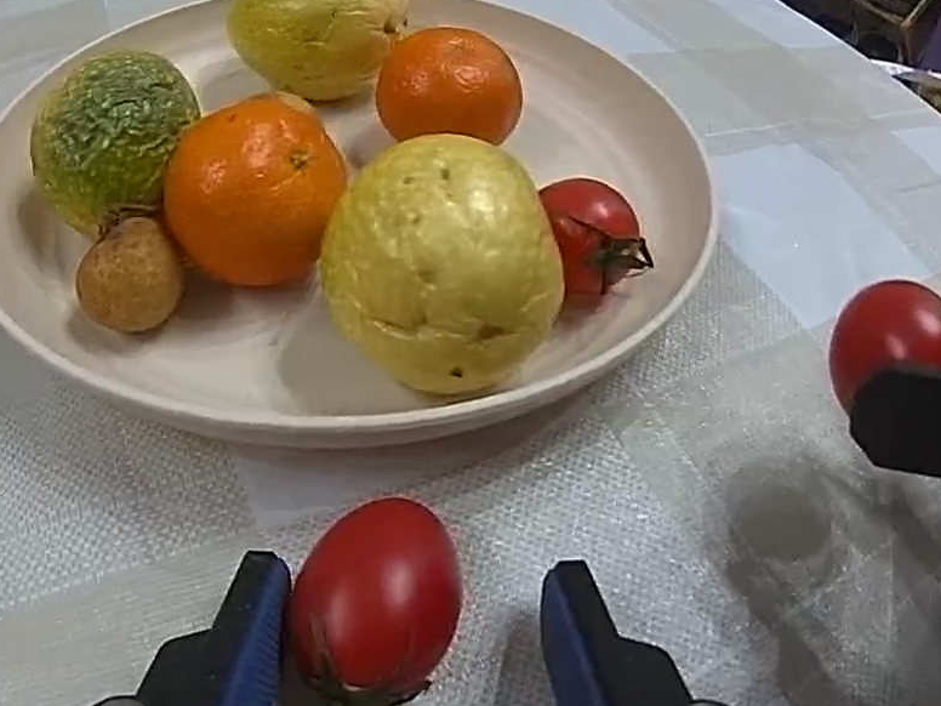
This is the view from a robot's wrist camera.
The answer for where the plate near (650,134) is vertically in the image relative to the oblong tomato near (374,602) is up.
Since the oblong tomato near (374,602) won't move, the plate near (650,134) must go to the left in the image to meet it.
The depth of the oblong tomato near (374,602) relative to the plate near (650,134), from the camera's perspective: closer.
